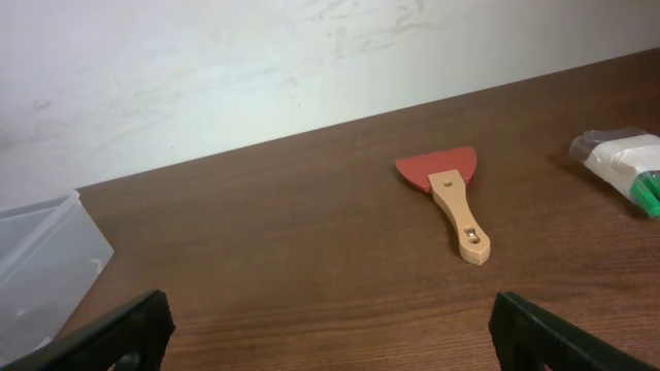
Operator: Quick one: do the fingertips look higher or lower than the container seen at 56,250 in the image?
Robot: lower
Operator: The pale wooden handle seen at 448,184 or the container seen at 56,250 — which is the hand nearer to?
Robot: the pale wooden handle
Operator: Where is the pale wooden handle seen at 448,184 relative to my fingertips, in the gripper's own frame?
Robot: right 0.133 m, down 0.084 m and forward 0.268 m
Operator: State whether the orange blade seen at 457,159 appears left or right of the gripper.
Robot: right
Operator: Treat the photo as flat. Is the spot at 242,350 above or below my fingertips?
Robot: below
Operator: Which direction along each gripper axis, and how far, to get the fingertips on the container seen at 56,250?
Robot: left 0.298 m, down 0.146 m and forward 0.226 m
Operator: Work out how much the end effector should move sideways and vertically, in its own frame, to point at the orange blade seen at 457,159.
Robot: right 0.164 m and down 0.076 m
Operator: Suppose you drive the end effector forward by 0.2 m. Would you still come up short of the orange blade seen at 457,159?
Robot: yes
